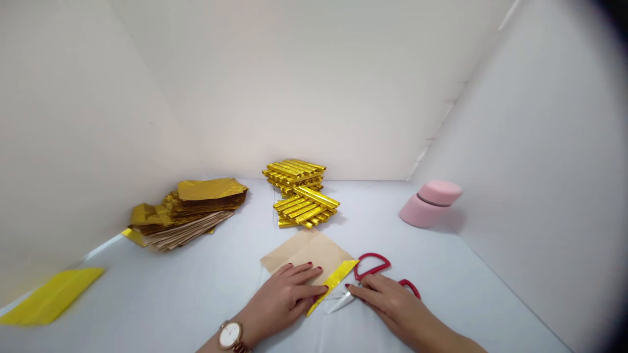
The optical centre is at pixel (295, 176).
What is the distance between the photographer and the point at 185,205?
1.380 ft

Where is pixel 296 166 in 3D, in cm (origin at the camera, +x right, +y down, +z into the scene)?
(0.3, -4.4, 49.4)

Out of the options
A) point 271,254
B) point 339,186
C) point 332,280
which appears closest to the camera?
point 332,280

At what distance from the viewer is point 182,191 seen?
17.35 inches

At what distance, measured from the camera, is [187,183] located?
0.489m

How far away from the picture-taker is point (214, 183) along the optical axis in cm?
53.1

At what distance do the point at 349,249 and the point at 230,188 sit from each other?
1.361 feet

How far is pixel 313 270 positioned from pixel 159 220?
390 mm

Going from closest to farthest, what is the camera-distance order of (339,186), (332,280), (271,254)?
(332,280) → (271,254) → (339,186)

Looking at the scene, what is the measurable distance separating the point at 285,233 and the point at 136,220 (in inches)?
14.11

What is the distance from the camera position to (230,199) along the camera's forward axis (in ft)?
1.543

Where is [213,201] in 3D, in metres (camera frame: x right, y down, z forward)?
(-0.236, 0.096, 0.440)

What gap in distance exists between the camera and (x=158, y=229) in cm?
34.0

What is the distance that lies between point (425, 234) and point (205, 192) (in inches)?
23.81

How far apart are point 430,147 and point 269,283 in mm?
659

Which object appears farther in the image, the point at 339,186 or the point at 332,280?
the point at 339,186

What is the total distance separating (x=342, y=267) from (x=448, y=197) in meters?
0.305

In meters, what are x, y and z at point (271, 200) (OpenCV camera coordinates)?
(-0.079, 0.106, 0.503)

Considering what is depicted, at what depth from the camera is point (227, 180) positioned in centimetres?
57.1

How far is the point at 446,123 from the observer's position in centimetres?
43.5

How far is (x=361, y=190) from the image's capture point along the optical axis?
0.543 meters

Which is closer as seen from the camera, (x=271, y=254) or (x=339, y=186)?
(x=271, y=254)
